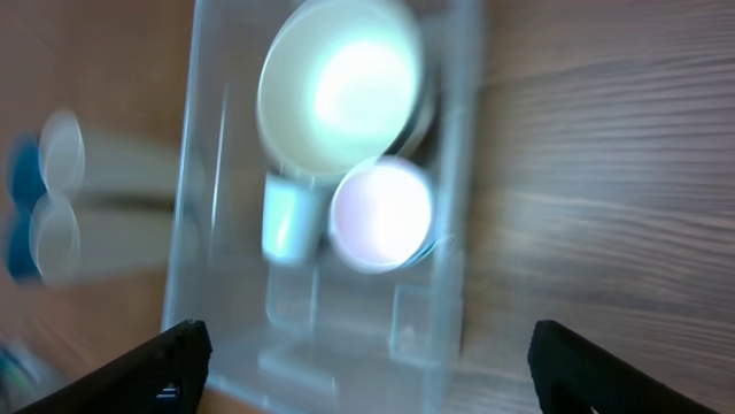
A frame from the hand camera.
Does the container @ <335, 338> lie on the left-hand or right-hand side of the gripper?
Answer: left
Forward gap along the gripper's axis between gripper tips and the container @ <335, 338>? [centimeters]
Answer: about 25.3 centimeters
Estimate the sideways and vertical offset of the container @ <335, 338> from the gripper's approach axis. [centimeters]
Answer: 3.4 centimeters left / 24.4 centimeters down
